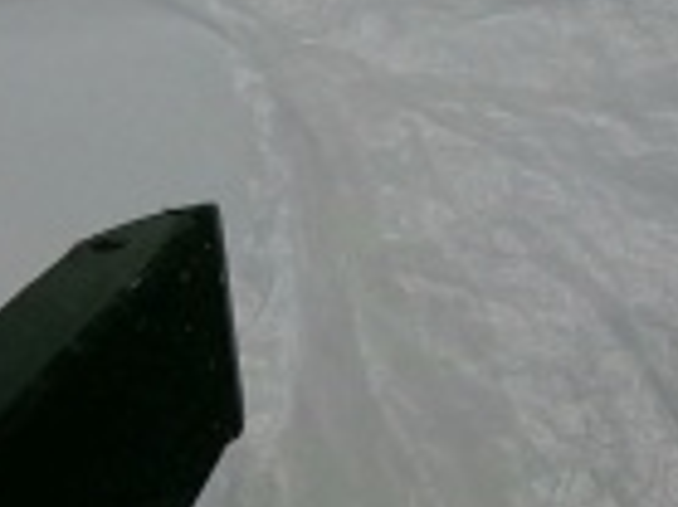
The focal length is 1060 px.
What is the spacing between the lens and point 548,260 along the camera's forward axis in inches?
5.73

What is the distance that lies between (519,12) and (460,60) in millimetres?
13

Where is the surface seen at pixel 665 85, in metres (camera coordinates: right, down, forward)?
(0.049, -0.026, 0.155)

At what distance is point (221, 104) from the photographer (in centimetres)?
17.3

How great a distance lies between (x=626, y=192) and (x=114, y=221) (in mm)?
76

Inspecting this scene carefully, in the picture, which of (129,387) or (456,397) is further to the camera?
(456,397)

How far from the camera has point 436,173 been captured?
0.516ft

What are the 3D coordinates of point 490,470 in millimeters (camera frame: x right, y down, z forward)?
(19, 28, 135)

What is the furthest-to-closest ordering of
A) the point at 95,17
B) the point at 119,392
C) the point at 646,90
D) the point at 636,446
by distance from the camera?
the point at 95,17
the point at 646,90
the point at 636,446
the point at 119,392

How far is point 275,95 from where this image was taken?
0.172 metres

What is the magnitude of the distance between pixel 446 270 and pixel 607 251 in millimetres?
23

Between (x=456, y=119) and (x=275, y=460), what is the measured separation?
0.185 ft

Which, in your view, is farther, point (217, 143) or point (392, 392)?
point (217, 143)

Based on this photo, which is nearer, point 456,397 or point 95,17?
point 456,397

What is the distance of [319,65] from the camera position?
0.172 metres

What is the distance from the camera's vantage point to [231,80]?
0.175 meters

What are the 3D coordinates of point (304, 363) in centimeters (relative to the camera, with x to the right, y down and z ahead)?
(-0.4, 1.5, 14.9)

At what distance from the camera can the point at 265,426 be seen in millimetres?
146

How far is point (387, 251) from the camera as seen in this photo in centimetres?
15.3

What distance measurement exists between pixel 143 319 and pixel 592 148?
0.085 meters

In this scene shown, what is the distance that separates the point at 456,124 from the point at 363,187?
1.7 centimetres

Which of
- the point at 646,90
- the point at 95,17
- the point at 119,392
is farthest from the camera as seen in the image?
the point at 95,17

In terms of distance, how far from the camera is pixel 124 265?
0.090 metres
